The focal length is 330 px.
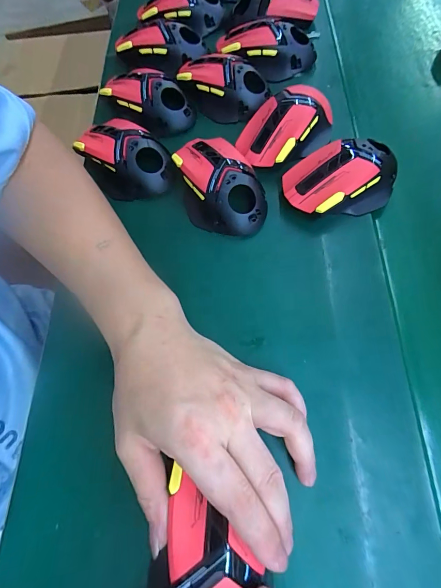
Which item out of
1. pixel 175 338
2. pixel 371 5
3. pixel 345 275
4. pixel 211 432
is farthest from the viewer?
pixel 371 5

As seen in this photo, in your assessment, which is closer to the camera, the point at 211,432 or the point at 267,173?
the point at 211,432

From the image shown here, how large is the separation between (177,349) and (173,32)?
0.374 metres

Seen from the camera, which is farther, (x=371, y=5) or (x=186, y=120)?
(x=371, y=5)

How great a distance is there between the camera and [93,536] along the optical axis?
0.242 metres

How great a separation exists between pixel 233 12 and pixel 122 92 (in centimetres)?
19.8

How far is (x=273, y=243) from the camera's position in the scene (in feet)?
0.989

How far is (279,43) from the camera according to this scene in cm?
35.1

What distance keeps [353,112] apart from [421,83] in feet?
0.300

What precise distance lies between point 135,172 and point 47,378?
19.8 centimetres

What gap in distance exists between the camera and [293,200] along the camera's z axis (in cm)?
29.3

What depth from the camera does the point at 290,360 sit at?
266 mm

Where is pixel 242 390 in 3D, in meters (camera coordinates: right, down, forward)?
(0.015, 0.064, 0.225)

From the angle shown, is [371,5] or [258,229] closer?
[258,229]

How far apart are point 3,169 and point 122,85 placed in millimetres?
178

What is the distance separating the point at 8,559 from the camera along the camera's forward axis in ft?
0.831

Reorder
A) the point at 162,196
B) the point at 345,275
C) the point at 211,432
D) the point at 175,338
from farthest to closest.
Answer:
1. the point at 162,196
2. the point at 345,275
3. the point at 175,338
4. the point at 211,432

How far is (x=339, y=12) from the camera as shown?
421 millimetres

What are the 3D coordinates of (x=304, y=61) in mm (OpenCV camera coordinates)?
(101, -277, 362)

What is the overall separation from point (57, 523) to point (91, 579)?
0.042 meters

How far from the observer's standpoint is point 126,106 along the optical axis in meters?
0.352

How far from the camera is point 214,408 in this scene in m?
0.210

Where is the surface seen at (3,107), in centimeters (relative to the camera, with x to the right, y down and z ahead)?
(-16.3, -14.2, 24.5)
